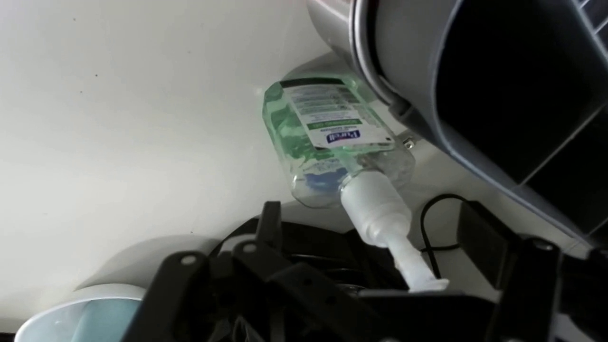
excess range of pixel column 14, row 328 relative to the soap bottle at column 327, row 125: 13.3 centimeters
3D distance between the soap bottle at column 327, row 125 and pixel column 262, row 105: 8.0 centimeters
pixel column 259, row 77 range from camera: 24.7 centimeters
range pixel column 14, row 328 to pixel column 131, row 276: 12.0 centimeters
